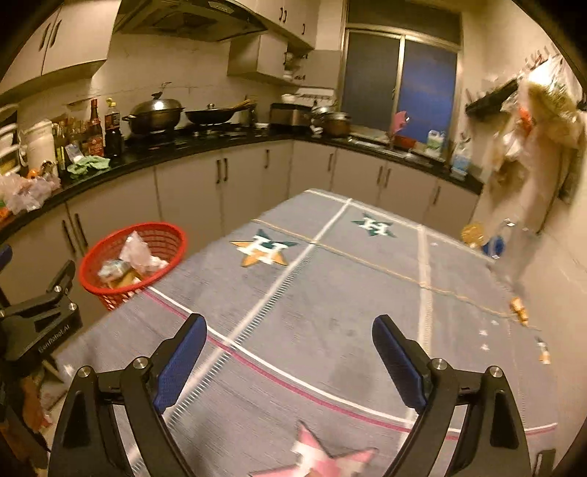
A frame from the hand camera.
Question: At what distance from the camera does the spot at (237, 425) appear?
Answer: 146 mm.

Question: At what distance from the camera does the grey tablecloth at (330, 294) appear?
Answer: 296 mm.

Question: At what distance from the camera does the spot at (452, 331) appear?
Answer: 249 mm.

